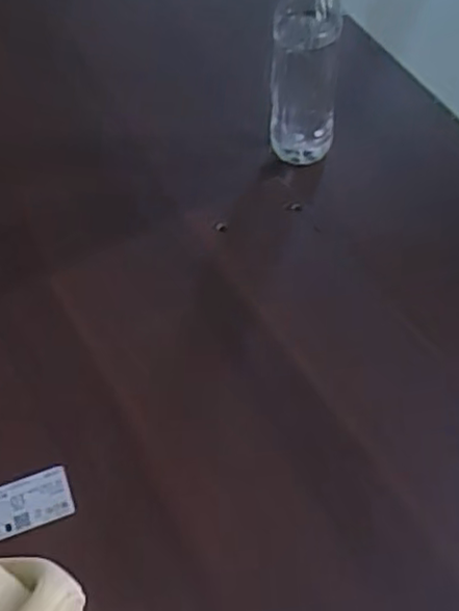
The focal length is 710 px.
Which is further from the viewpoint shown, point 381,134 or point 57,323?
point 381,134

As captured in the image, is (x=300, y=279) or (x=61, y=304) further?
(x=300, y=279)

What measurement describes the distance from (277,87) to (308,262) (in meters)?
0.178

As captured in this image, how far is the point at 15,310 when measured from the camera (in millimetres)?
612

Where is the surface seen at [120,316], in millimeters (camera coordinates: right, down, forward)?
(-95, 10, 607)

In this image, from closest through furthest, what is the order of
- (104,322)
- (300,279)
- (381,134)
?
1. (104,322)
2. (300,279)
3. (381,134)

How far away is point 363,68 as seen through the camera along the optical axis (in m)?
0.880

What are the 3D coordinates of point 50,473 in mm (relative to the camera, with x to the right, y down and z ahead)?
(-136, 128, 529)

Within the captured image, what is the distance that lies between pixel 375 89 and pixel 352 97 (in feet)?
0.276

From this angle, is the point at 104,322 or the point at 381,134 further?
the point at 381,134

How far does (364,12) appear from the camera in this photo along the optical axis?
3.718 ft

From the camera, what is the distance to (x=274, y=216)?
710 mm

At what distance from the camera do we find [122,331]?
59.1 centimetres

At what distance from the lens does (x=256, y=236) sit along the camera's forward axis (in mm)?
697

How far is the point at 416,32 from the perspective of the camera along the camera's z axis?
1142 mm

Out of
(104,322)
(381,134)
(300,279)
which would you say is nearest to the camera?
(104,322)

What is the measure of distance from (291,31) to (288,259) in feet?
0.708

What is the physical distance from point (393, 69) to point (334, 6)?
0.307 meters

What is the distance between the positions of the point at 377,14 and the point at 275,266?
2.059ft

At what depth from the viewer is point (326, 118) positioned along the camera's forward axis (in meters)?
0.745

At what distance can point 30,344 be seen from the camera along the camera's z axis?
0.598 m

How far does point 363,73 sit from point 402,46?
12.53 inches

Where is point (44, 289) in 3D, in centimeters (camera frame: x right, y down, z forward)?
(-16.4, -1.4, 61.7)
